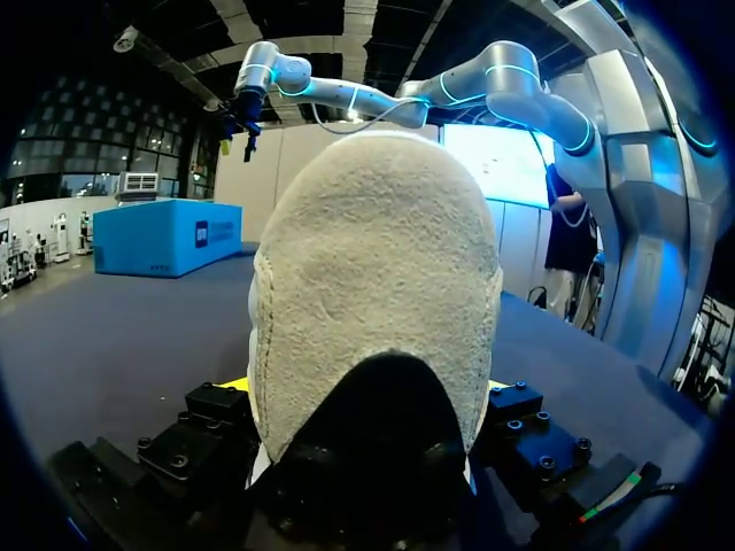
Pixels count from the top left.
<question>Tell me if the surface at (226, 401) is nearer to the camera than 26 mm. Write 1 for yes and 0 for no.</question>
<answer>0</answer>
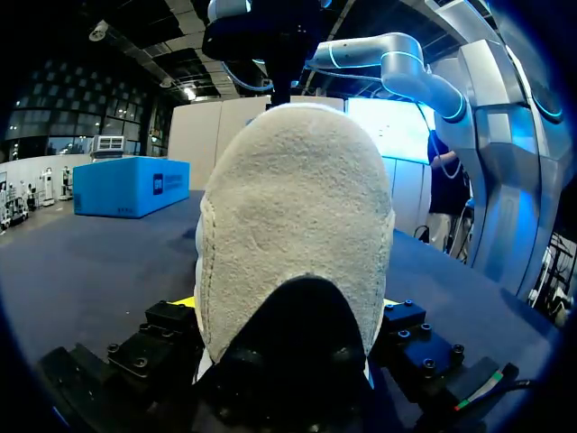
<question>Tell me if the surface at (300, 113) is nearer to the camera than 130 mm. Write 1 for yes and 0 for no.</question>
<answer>1</answer>
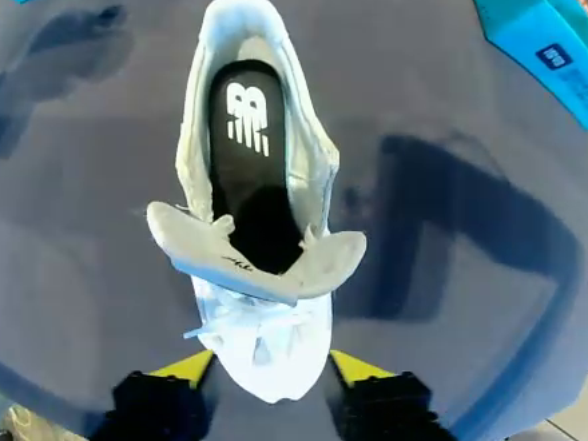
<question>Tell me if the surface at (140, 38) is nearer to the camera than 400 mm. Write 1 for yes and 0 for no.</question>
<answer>1</answer>
